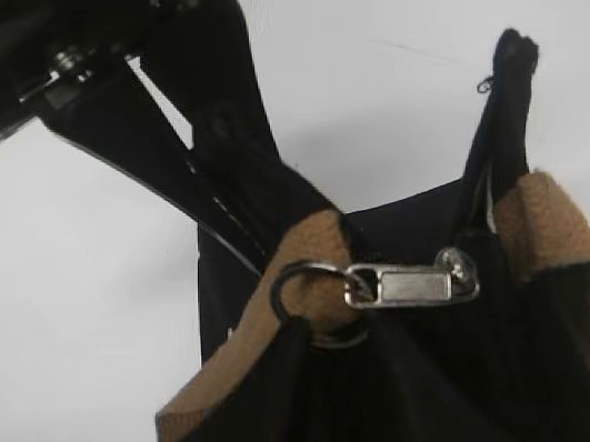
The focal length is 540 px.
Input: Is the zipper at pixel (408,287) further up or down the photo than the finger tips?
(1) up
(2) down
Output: (1)
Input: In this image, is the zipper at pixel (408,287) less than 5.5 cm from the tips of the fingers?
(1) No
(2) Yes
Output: (2)
